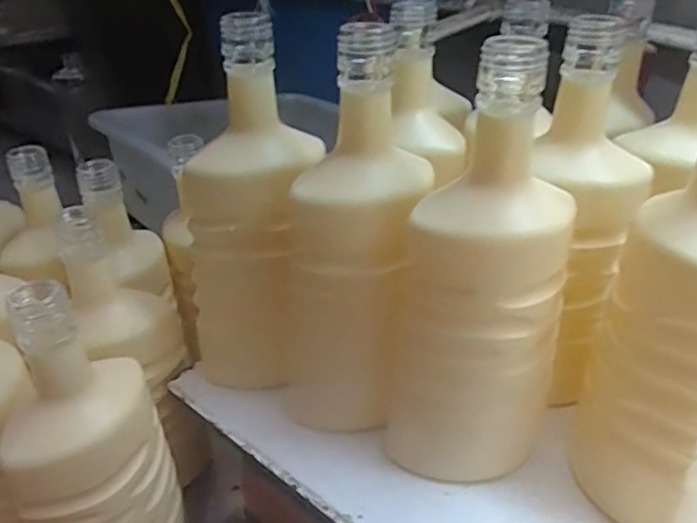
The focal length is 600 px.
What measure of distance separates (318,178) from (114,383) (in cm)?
17.8

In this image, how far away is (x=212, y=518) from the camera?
489mm

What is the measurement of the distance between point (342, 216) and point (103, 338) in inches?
7.62

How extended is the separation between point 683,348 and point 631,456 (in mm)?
81

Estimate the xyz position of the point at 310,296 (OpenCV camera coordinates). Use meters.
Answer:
(-0.024, 0.022, 0.381)

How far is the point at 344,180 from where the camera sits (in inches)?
13.71

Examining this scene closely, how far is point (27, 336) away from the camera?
330 millimetres

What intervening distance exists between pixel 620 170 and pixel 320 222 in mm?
185

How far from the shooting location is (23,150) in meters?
0.449

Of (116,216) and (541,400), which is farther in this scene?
(116,216)

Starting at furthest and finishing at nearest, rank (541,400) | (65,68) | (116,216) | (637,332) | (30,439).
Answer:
(65,68), (116,216), (541,400), (30,439), (637,332)

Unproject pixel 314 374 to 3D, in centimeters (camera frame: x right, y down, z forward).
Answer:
(-2.3, 7.7, 41.0)

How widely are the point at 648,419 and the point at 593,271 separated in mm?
97

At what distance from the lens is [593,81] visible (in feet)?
1.142

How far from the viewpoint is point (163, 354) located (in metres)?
0.447

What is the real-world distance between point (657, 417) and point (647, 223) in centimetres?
10.0

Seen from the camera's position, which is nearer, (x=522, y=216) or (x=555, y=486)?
(x=522, y=216)

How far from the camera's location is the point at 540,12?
16.06 inches

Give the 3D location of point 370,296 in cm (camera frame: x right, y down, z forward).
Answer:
(1.3, 2.1, 35.9)

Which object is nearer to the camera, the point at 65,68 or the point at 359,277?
the point at 359,277

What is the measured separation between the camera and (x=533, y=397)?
0.365m

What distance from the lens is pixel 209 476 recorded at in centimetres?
52.2

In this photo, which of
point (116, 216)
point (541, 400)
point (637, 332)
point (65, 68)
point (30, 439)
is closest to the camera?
point (637, 332)
